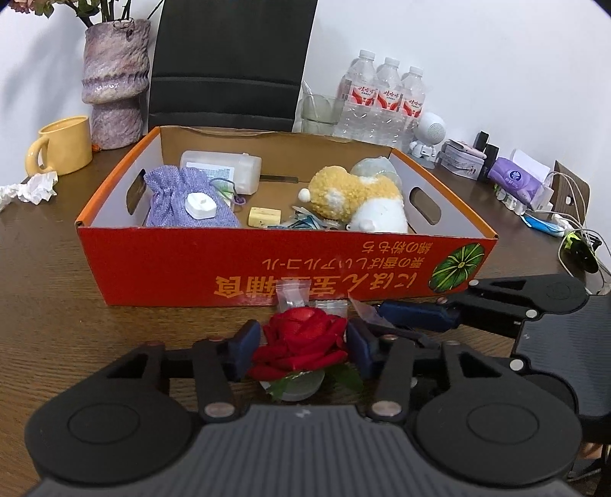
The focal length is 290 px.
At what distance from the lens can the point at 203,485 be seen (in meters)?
0.036

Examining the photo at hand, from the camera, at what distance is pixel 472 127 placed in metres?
0.659

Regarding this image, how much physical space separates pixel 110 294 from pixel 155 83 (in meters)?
0.380

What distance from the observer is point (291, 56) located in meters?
0.387

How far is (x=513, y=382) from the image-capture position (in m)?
0.058

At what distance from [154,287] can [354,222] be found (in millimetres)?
176

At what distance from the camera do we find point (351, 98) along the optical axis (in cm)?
51.5

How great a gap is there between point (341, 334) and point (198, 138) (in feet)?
0.989

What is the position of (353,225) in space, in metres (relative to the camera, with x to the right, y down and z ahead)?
(0.045, -0.027, 0.253)

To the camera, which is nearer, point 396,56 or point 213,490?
point 213,490

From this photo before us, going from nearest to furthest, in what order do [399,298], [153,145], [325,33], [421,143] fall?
[399,298]
[153,145]
[325,33]
[421,143]

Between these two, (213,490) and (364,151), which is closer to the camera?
(213,490)

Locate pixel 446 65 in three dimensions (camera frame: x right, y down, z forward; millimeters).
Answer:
(359, -477, 532)

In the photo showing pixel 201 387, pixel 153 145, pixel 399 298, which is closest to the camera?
pixel 201 387

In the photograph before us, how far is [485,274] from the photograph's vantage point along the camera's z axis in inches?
11.94

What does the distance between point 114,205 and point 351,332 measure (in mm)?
191

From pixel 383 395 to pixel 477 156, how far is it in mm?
787

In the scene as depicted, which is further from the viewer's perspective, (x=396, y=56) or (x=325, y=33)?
(x=396, y=56)

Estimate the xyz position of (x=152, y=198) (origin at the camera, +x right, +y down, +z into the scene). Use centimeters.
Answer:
(-13.7, -5.3, 23.0)

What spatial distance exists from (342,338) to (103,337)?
158mm

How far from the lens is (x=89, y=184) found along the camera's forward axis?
1.009 feet

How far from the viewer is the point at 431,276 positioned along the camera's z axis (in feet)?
0.739

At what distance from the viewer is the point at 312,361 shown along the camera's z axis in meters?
0.128
